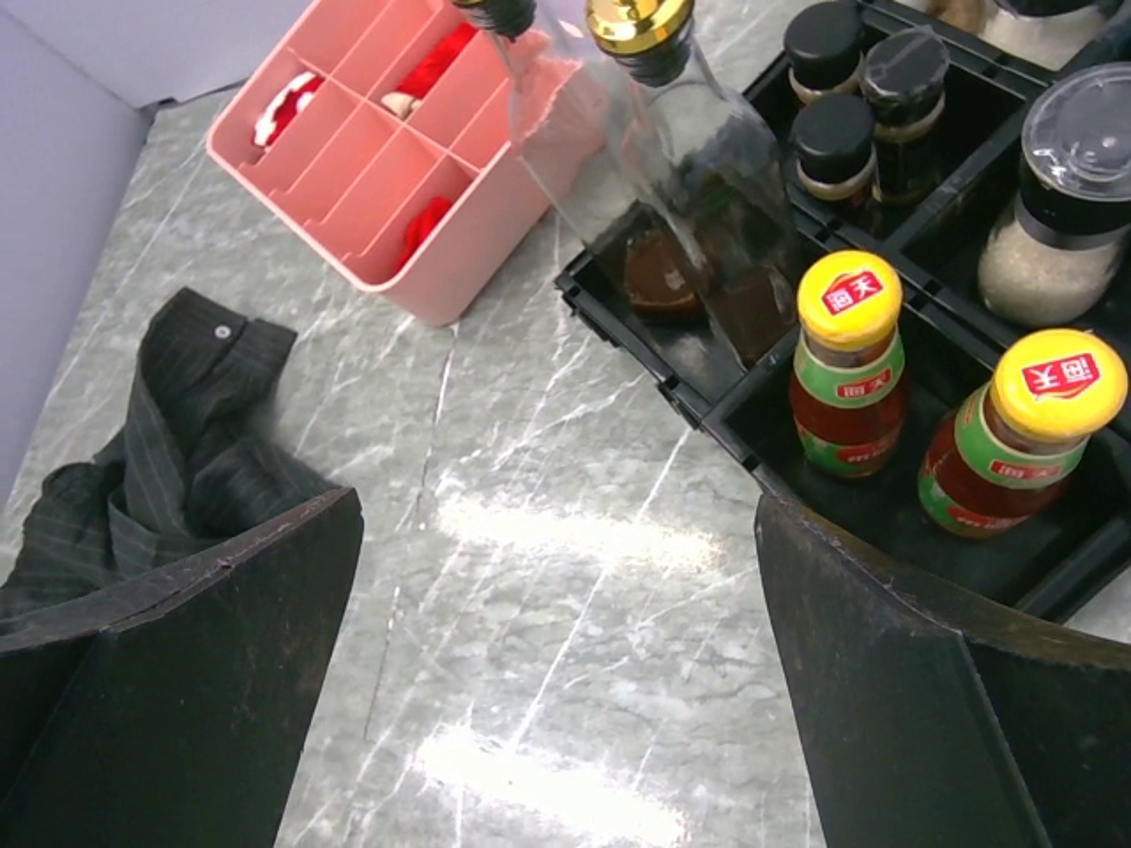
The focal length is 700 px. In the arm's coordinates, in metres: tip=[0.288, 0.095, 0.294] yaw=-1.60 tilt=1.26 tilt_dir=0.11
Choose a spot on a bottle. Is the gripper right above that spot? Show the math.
Bottle: at (1002, 454)
Spot straight below the gripper: (770, 612)
Offset right in the image: about 0.106 m
Offset up in the image: about 0.036 m
Image right, in the arm's axes = (cos(yaw), sin(yaw)) = (cos(-1.60), sin(-1.60)) = (-0.029, -1.000)
Image up, in the arm's axes = (-sin(yaw), cos(yaw)) = (1.000, -0.029)
Move = offset right * image right + offset up * image up = 0.106 * (-0.029, -1.000) + 0.036 * (1.000, -0.029) = (0.033, -0.107) m
Goal = tip + move = (0.288, 0.095) + (0.033, -0.107) = (0.321, -0.012) m
Length of the move = sqrt(0.033^2 + (-0.107)^2) = 0.112 m
Lined up (within 0.02 m)? 0.112 >= 0.02, so no
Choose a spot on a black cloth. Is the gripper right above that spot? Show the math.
Black cloth: at (186, 477)
Spot straight below the gripper: (770, 612)
Offset right in the image: about -0.384 m
Offset up in the image: about 0.097 m
Image right, in the arm's axes = (cos(yaw), sin(yaw)) = (cos(-1.60), sin(-1.60)) = (-0.029, -1.000)
Image up, in the arm's axes = (-sin(yaw), cos(yaw)) = (1.000, -0.029)
Move = offset right * image right + offset up * image up = -0.384 * (-0.029, -1.000) + 0.097 * (1.000, -0.029) = (0.108, 0.381) m
Goal = tip + move = (0.288, 0.095) + (0.108, 0.381) = (0.396, 0.476) m
Length of the move = sqrt(0.108^2 + 0.381^2) = 0.396 m
Lined up (within 0.02 m)? 0.396 >= 0.02, so no
